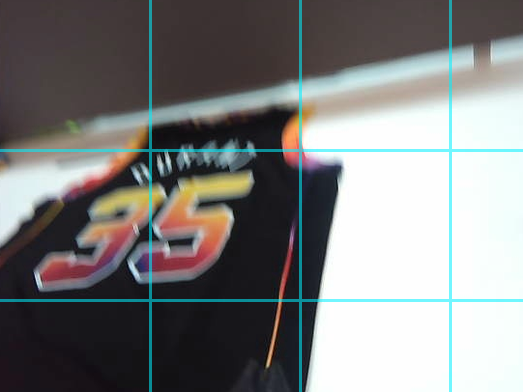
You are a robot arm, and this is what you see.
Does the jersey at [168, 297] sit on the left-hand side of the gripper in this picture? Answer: Yes.
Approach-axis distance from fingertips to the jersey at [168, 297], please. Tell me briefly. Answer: I'd say 223 mm.
